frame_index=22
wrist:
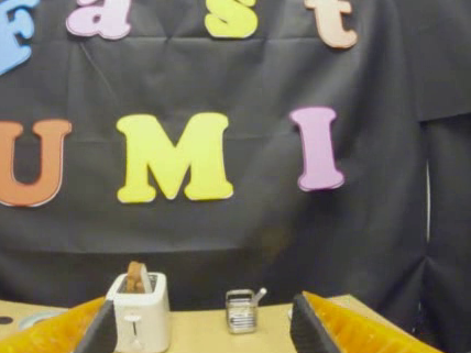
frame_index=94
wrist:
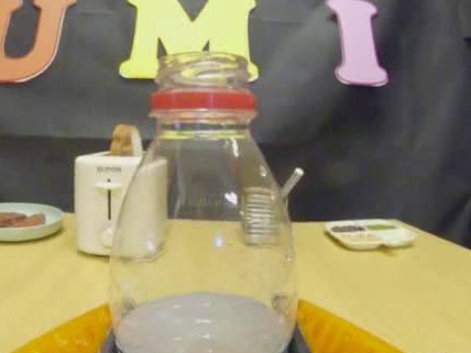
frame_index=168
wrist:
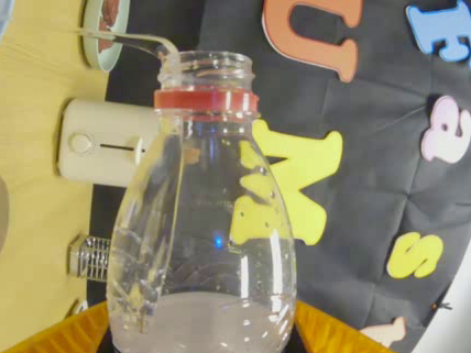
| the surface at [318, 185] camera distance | 39.2 inches |
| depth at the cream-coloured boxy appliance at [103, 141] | 18.6 inches |
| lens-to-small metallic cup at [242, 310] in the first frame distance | 32.8 inches |
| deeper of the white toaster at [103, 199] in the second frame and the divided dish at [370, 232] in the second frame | the divided dish |
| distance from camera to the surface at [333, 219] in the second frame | 35.9 inches |
